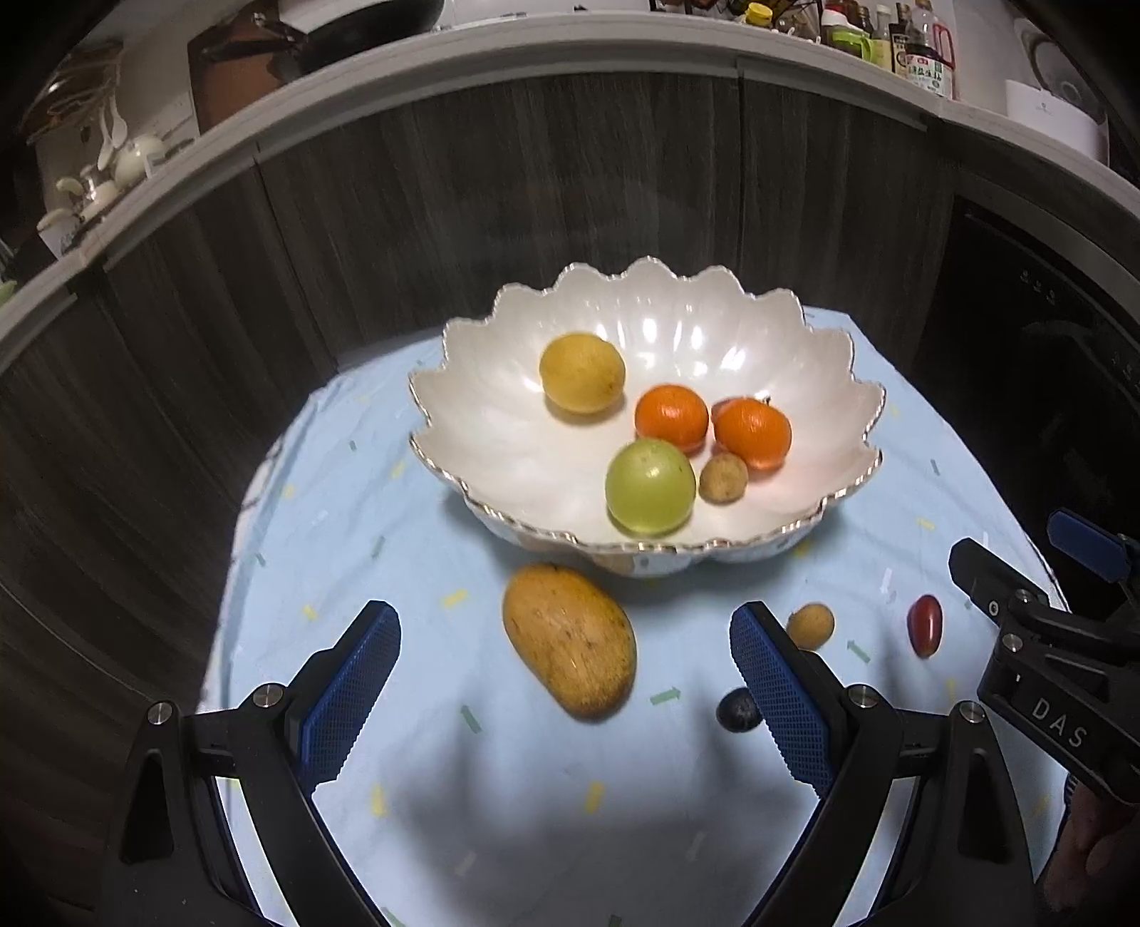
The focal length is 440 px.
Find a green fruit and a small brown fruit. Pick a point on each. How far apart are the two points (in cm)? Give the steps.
Green fruit: at (650, 485), depth ≈ 20.6 cm
Small brown fruit: at (722, 477), depth ≈ 22.4 cm
Gap in the image plane ≈ 4.4 cm
Depth gap = 22.4 - 20.6 = 1.8 cm
Total distance = √(gap in the image plane² + depth gap²) = √(4.4² + 1.8²) = 4.8 cm
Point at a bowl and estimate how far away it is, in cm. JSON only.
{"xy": [499, 470], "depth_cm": 26.0}
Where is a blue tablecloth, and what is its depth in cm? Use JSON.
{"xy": [341, 514], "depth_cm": 26.4}
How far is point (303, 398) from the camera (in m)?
0.58
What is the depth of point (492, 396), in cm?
29.5
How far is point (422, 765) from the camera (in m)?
0.16
